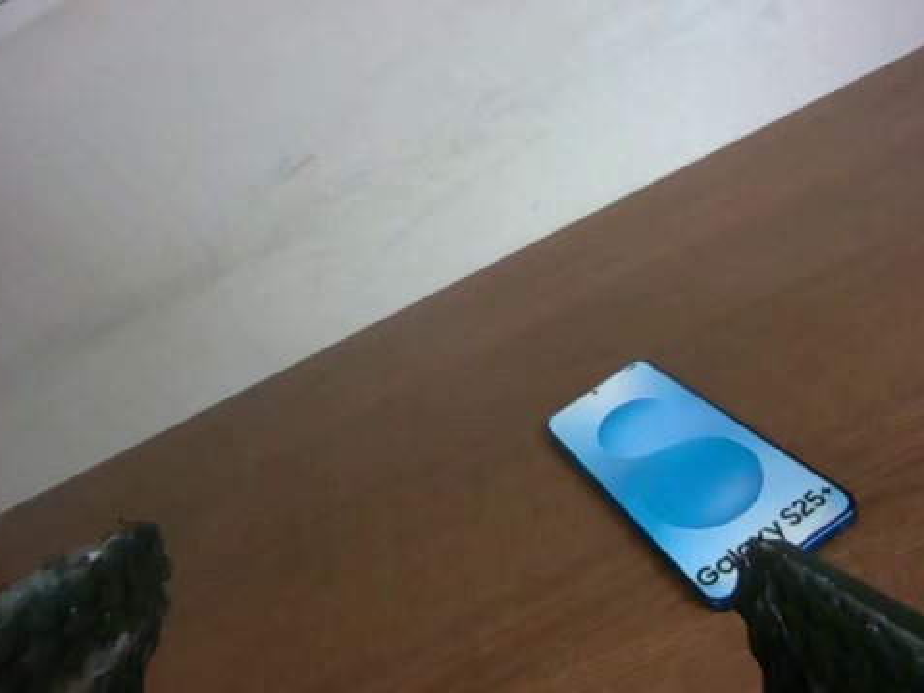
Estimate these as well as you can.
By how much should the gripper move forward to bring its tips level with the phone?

161 mm

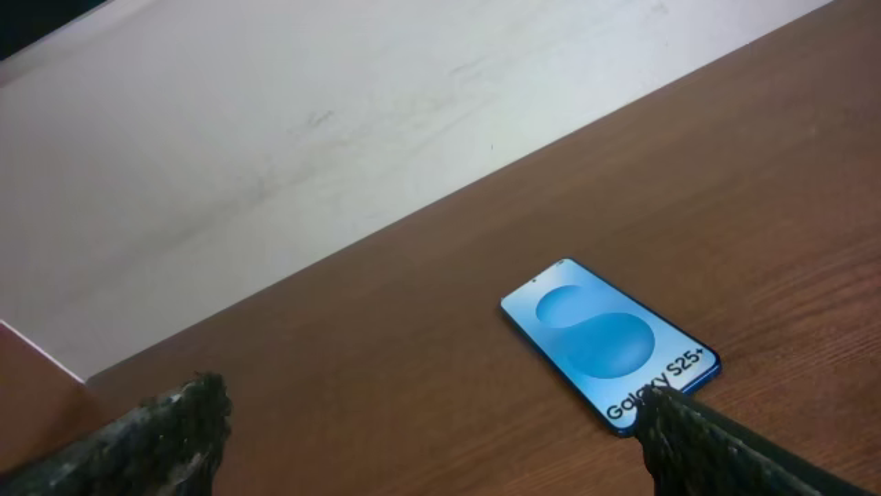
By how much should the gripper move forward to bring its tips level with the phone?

167 mm

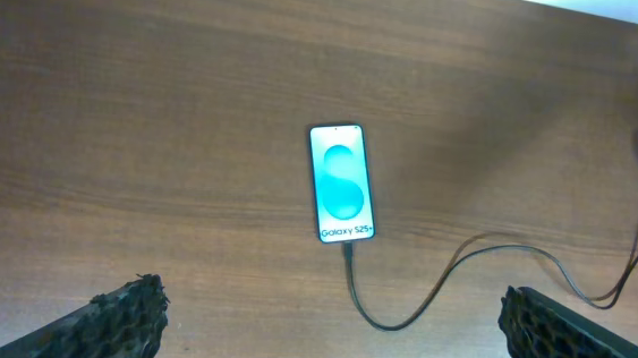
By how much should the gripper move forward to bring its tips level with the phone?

358 mm

